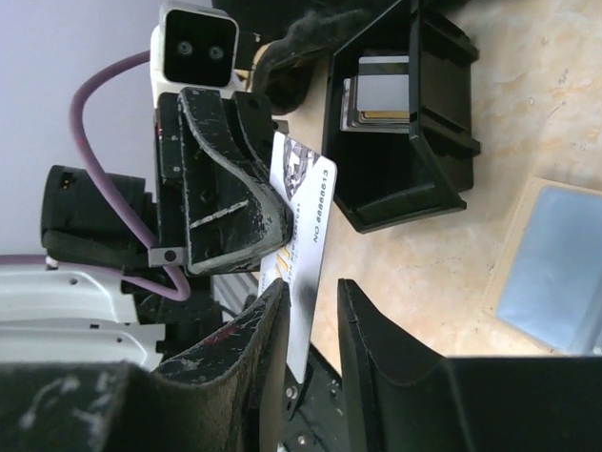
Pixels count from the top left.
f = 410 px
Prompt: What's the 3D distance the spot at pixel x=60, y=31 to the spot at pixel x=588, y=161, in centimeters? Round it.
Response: 66 cm

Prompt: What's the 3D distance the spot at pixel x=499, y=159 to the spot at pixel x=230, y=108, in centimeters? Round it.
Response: 21 cm

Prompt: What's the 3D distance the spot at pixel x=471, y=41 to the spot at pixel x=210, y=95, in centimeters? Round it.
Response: 26 cm

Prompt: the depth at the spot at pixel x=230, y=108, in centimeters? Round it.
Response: 23 cm

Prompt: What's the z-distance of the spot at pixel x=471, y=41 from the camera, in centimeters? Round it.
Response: 36 cm

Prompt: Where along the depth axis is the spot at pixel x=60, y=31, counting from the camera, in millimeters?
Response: 590 mm

